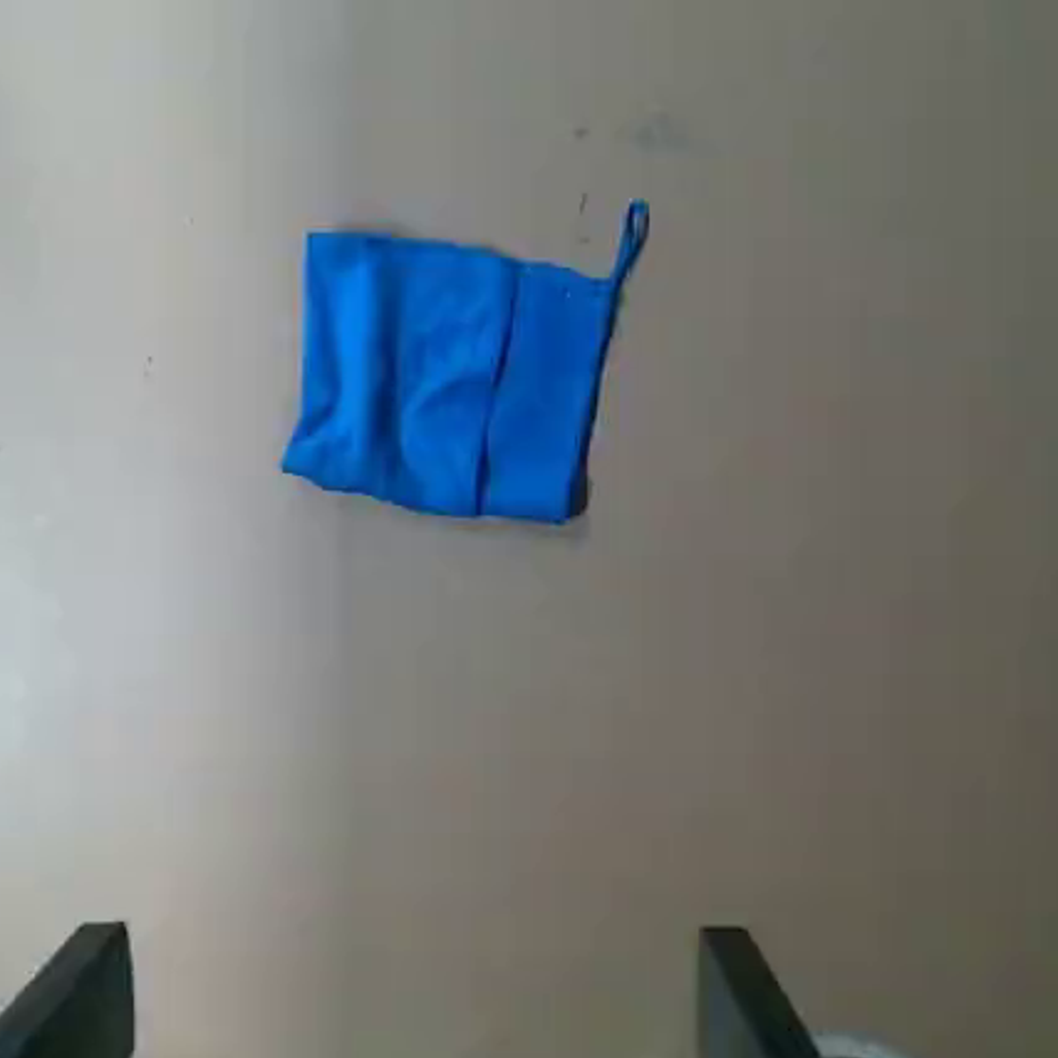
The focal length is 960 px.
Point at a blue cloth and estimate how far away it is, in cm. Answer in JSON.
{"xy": [452, 377], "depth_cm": 54.9}
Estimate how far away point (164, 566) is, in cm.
58.2
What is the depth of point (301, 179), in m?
0.540
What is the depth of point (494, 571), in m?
0.577
